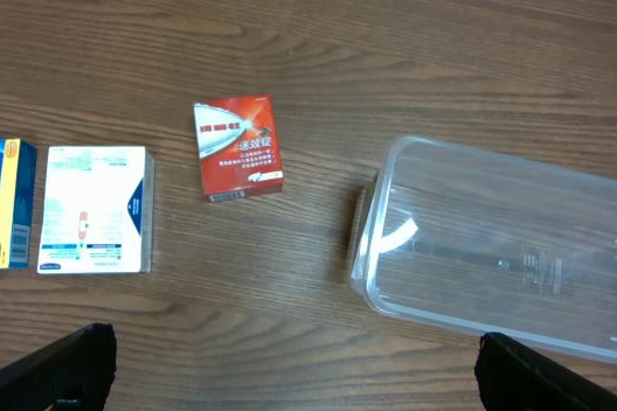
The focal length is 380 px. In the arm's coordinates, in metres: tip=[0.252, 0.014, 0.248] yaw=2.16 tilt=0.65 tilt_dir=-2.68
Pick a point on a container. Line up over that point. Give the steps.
Container: pixel (510, 245)
Where the gripper would land: (266, 299)
Gap right in the image ≈ 0.240 m
Gap up in the image ≈ 0.054 m
Image right, in the arm's axes = (cos(yaw), sin(yaw)) = (cos(2.16), sin(2.16)) = (-0.556, 0.831)
Image up, in the arm's axes = (-sin(yaw), cos(yaw)) = (-0.831, -0.556)
Move = gap right × image right + gap up × image up = 0.240 × (-0.556, 0.831) + 0.054 × (-0.831, -0.556) = (-0.178, 0.169) m
New position = tip + move = (0.252, 0.014) + (-0.178, 0.169) = (0.074, 0.183) m
Length of the move = √((-0.178)² + 0.169²) = 0.245 m
Lined up before the move (within 0.02 m)? 0.245 ≥ 0.02, so no
